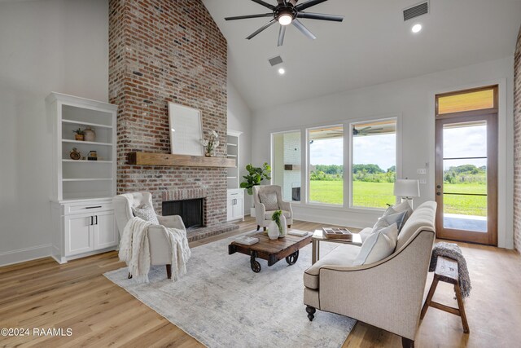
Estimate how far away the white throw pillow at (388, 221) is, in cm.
256.2
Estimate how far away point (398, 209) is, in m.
2.902
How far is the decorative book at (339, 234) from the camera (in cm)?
281.2
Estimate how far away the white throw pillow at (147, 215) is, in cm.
309.2
